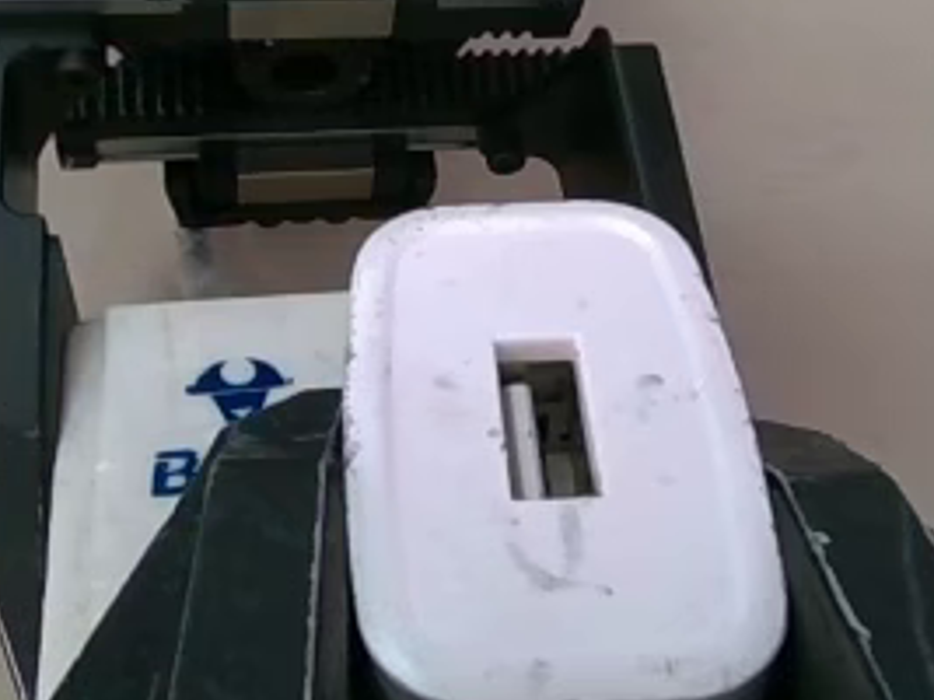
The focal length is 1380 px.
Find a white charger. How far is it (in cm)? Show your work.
Pixel: (561, 544)
Endpoints: (361, 632), (783, 605)
Apparent size = √((783 − 361)² + (632 − 605)²) = 423 px
Actual size ≈ 2.2 cm
Depth = focal length × actual size ÷ apparent size = 1380 × 2.2 ÷ 423 = 7.2 cm
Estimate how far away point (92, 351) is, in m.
0.139
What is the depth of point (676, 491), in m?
0.076
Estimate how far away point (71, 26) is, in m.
0.160
